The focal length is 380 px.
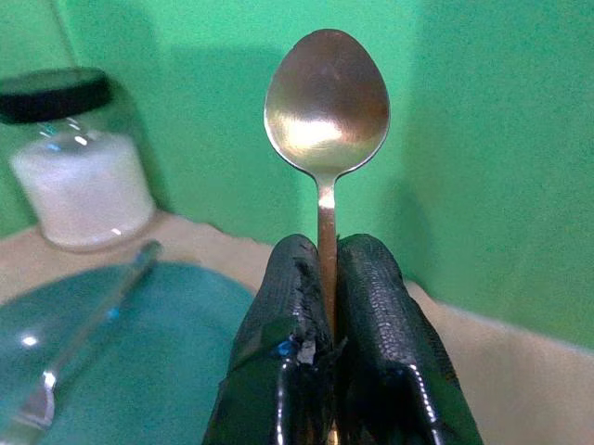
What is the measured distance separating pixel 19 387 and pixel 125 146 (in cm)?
21.9

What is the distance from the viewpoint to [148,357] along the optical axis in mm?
240

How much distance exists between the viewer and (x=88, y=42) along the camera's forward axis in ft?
1.101

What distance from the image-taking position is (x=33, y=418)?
8.69 inches

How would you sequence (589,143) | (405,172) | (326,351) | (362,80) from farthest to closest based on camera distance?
(405,172) → (589,143) → (362,80) → (326,351)

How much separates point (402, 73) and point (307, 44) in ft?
0.331

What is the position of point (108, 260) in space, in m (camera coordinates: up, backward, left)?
(-0.038, -0.350, 0.173)

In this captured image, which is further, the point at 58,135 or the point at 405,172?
the point at 58,135

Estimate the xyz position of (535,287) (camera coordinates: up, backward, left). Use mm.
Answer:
(-41, -227, -146)

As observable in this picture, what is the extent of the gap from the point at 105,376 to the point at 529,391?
0.836ft

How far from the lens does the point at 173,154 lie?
0.349 meters

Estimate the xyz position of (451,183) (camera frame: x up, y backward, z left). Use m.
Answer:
(0.022, -0.222, -0.093)

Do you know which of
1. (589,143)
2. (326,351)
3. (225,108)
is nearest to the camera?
(326,351)

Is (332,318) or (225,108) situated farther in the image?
(225,108)

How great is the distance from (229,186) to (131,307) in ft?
0.409

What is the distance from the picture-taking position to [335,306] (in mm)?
81

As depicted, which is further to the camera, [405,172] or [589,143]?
[405,172]

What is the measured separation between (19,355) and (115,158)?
0.595 feet

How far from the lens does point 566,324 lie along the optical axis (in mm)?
228

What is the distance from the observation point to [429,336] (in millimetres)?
64

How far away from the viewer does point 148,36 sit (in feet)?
0.969

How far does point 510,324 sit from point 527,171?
0.364 feet

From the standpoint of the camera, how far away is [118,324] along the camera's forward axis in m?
0.262
